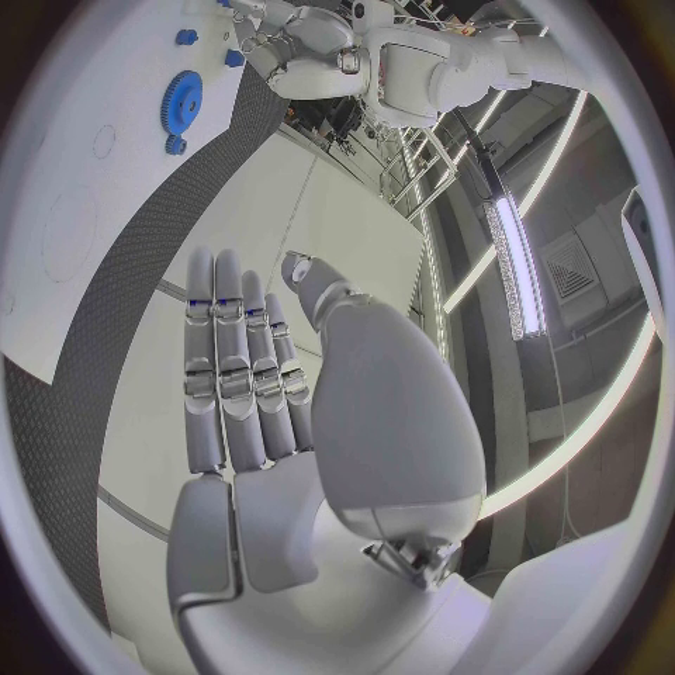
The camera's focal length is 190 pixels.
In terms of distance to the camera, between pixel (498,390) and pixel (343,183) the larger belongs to pixel (498,390).
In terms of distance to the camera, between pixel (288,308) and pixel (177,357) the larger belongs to pixel (288,308).
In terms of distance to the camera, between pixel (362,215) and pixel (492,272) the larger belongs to pixel (492,272).
